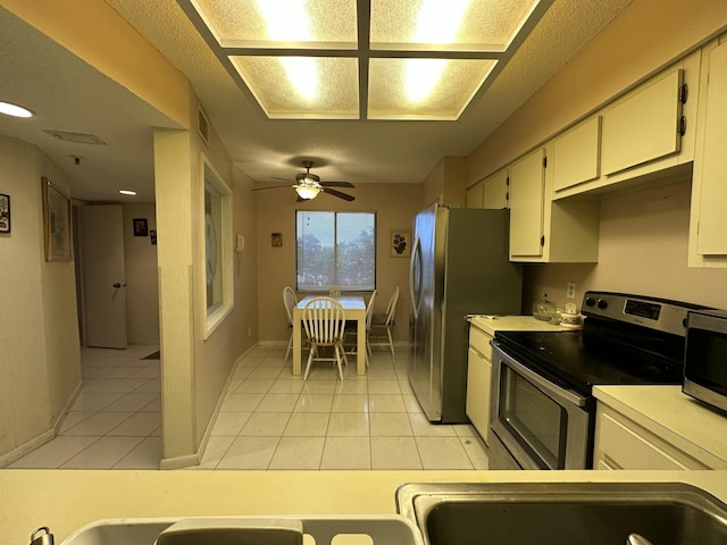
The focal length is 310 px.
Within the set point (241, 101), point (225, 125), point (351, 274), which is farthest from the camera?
point (351, 274)

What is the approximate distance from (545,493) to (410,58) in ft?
5.96

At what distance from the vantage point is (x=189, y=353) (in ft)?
6.34

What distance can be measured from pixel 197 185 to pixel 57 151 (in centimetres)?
119

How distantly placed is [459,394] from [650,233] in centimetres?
160

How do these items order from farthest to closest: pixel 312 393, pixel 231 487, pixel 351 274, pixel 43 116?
1. pixel 351 274
2. pixel 312 393
3. pixel 43 116
4. pixel 231 487

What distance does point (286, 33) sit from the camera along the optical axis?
1465 millimetres

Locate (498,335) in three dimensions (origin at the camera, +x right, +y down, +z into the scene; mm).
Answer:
(792, 371, 1832)

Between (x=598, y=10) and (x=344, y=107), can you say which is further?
(x=344, y=107)

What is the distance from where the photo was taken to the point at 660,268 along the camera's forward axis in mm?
1488

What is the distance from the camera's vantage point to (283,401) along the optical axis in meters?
2.84

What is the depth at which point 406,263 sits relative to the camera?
182 inches

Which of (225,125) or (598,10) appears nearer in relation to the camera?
(598,10)

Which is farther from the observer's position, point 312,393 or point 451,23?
point 312,393

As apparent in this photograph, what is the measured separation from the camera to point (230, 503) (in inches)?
21.8

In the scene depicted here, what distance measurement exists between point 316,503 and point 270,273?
4.27m

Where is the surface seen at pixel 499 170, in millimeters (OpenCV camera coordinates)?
(1118, -837, 2564)

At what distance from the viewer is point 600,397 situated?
107 cm

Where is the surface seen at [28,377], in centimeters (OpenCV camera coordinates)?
(-227, 71, 212)

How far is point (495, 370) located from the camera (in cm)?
180

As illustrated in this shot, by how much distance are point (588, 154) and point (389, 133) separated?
1548mm

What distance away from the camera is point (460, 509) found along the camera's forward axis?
59 cm

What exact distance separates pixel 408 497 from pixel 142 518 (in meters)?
0.43
